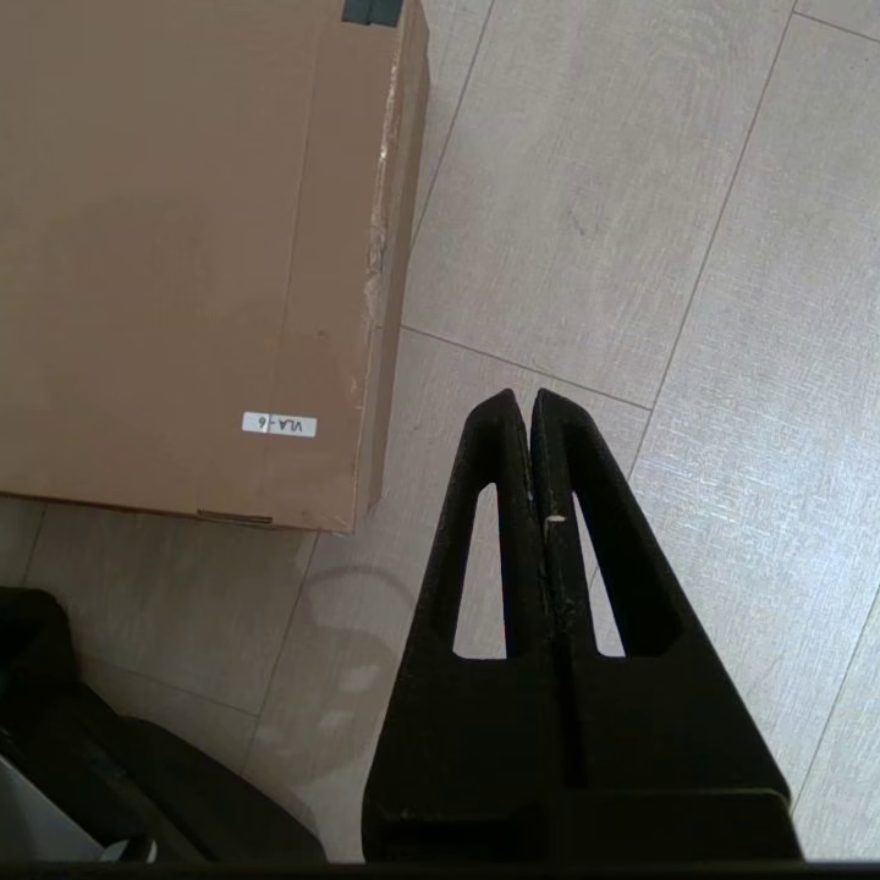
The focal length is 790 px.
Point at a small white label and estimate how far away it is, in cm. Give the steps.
Pixel: (278, 423)
Edge pixels: (242, 421), (317, 428)
Span in pixels = √((317 - 242)² + (428 - 421)²) = 75 px
Real span ≈ 4.3 cm
Distance = focal length · real span / span in pixels = 790 · 4.3 / 75 = 45.3 cm
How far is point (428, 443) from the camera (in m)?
0.64
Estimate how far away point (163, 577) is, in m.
0.64
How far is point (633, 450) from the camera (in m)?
0.64
